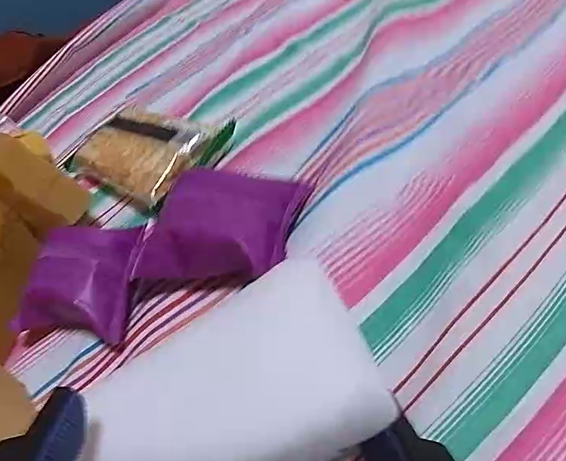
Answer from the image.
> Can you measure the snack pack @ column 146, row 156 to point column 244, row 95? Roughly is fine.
I get 7 cm.
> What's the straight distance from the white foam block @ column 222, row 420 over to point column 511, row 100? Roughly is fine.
approx 18 cm
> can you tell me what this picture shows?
a close view of two purple packets, a clear-wrapped tan pack, some brown items and a big smooth white object on a colorful striped cloth.
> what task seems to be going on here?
picking up or sorting small packs
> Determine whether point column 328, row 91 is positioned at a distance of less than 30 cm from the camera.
yes
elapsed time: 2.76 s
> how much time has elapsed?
2.76 s
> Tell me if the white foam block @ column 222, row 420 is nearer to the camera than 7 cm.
no
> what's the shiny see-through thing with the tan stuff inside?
it looks like a clear-wrapped food pack with something tan and crumbly-looking in it.
